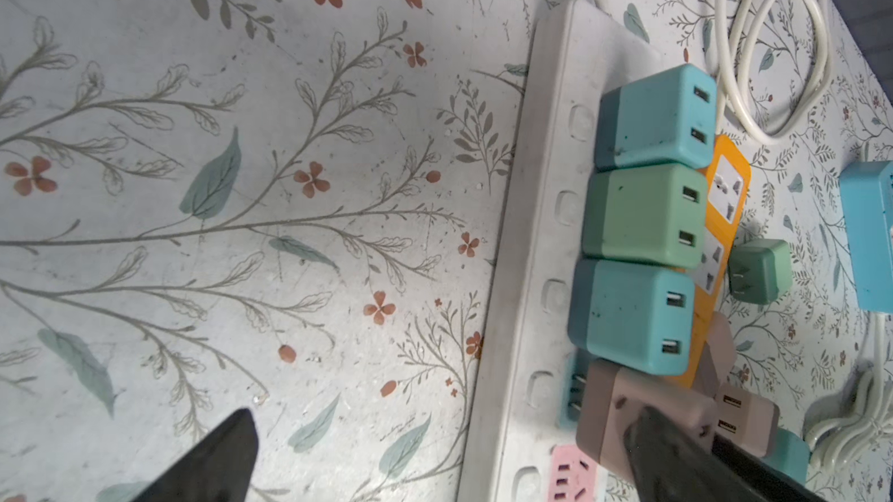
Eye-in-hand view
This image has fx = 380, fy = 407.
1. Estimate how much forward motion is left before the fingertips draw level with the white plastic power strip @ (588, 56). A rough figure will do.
15 centimetres
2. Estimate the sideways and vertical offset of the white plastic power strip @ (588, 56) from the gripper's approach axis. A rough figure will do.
right: 8 centimetres, up: 7 centimetres
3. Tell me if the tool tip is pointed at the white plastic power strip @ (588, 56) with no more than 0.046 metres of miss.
nope
